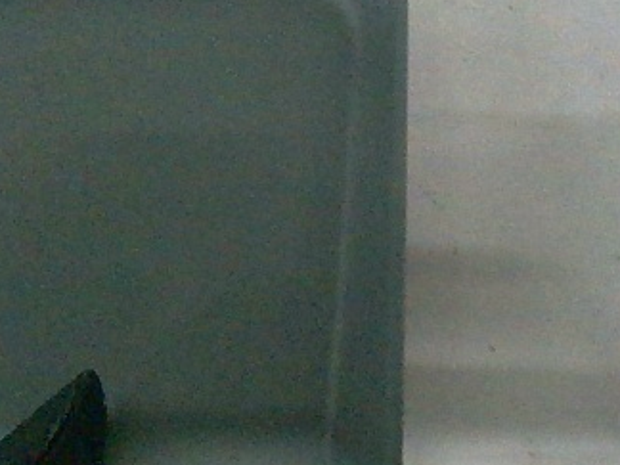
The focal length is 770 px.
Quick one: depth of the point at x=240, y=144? 132 mm.
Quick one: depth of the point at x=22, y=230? 125 mm.
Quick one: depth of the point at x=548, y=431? 104 mm.
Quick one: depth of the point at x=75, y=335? 113 mm.
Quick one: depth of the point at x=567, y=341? 110 mm.
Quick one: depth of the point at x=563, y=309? 113 mm.
